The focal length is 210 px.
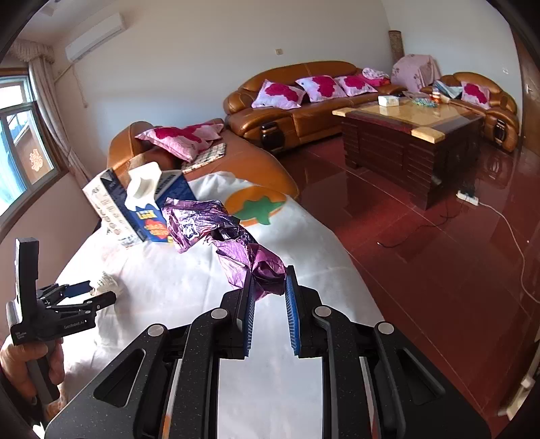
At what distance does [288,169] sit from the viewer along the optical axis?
168.4 centimetres

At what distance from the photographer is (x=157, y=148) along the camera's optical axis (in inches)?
49.98

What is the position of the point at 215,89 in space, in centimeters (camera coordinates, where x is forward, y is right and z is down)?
(212.5, -63.6, -162.0)

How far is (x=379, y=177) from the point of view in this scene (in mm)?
1276

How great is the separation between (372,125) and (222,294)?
1.235 metres

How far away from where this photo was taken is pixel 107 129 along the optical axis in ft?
5.917

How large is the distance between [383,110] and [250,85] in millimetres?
1591

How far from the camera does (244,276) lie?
0.129 m

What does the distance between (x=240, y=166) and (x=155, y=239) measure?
2.468ft

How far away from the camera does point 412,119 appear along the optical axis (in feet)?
2.855

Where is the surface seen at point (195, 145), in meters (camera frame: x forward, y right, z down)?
(1.393, -0.524, -0.556)

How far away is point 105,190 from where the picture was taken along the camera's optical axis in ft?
0.785

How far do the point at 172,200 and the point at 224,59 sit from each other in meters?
2.685

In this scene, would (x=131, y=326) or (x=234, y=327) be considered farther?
(x=131, y=326)

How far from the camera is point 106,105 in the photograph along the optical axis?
1650 mm

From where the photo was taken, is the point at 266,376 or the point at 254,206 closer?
the point at 266,376

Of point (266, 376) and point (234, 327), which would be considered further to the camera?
point (266, 376)

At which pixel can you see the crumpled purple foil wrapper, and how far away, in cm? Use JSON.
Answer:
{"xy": [219, 233], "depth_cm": 14.9}
